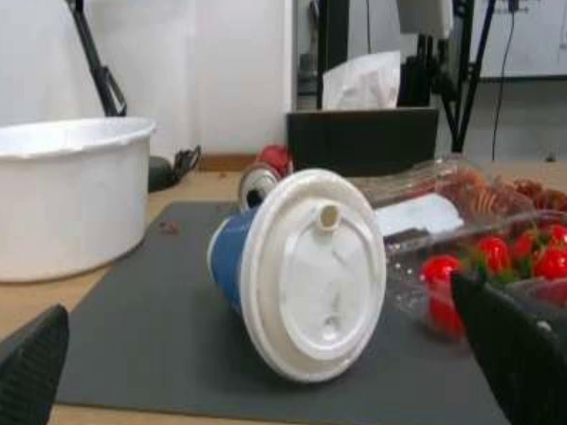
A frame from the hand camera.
depth of the blue-and-white paper cup near 294,274
Answer in a sentence.
Answer:
The distance between the camera and the blue-and-white paper cup near 294,274 comes out to 24.3 centimetres.
Do you think the large white bowl near 39,192 or the spot at pixel 565,423 is closer to the camera? Answer in a sentence.
Answer:
Comparing how far the large white bowl near 39,192 and the spot at pixel 565,423 are from the camera, the nearer is the spot at pixel 565,423.
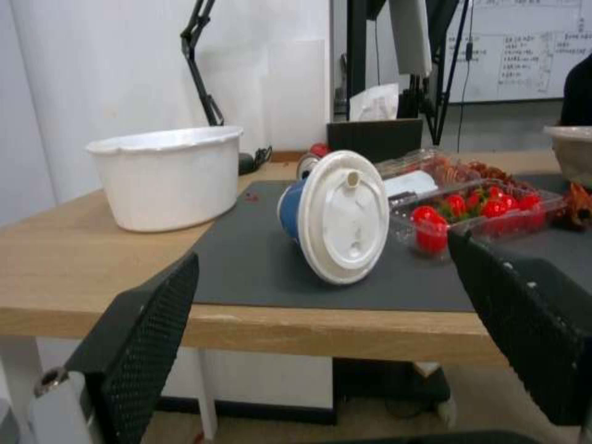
depth of the large white bowl near 166,175
Answer in a sentence.
Answer:
The distance between the camera and the large white bowl near 166,175 comes out to 38.2 centimetres.
Do you think the spot at pixel 536,54 or the spot at pixel 29,266 is closer to the camera? Answer in a sentence.
Answer:
Comparing how far the spot at pixel 536,54 and the spot at pixel 29,266 are from the camera, the nearer is the spot at pixel 29,266.
